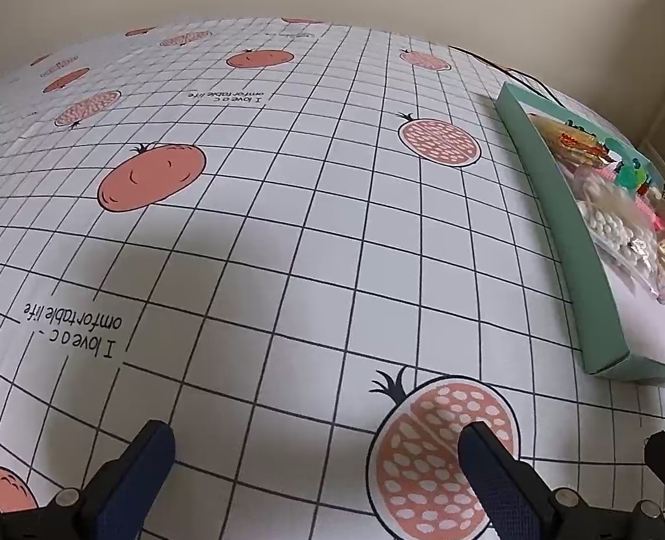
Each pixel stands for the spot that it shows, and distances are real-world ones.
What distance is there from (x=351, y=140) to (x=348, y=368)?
0.519ft

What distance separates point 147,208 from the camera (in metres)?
0.164

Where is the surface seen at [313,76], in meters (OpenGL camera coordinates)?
(-0.015, 0.183, -0.291)

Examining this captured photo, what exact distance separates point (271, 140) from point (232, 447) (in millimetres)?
183

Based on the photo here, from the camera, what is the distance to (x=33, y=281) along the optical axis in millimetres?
128

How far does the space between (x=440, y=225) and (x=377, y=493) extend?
0.140 meters

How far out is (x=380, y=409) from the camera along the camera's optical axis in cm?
12.2

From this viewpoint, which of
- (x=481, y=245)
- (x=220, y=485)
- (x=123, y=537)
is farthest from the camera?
(x=481, y=245)

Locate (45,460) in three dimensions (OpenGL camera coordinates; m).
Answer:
(-0.109, -0.068, -0.083)

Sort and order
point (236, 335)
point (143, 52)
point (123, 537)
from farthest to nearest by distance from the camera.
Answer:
point (143, 52) > point (236, 335) > point (123, 537)

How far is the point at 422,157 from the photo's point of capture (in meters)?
0.230

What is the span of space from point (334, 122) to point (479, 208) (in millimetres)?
118

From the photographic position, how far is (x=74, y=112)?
0.758 ft

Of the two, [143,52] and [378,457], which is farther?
[143,52]

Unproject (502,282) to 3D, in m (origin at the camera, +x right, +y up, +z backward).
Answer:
(0.091, -0.004, -0.171)

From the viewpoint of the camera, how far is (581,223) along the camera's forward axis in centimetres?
16.7

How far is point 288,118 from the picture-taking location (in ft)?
0.775

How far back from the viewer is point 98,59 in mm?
324

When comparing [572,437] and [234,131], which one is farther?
[234,131]

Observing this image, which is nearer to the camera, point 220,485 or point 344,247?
point 220,485

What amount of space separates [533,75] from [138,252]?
0.644 metres

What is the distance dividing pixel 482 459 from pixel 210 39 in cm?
47.3

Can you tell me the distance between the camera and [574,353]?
0.152 meters
